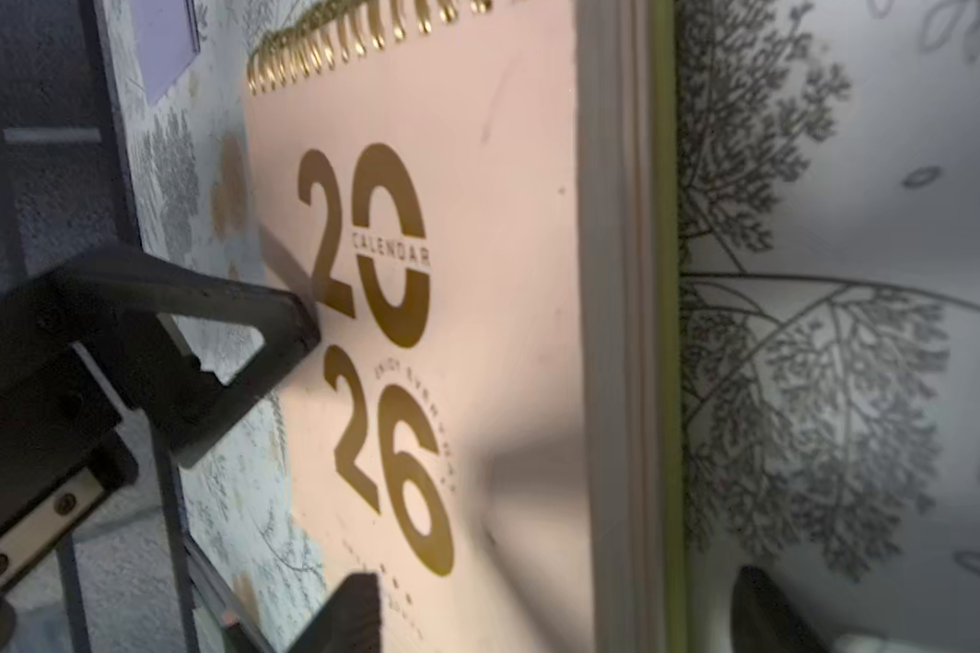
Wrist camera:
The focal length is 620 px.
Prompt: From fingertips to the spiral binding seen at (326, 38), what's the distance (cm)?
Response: 11.0

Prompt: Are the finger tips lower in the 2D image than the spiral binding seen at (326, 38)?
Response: yes

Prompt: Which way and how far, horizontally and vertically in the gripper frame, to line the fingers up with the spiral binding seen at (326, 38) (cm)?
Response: 4.8 left, 6.7 up

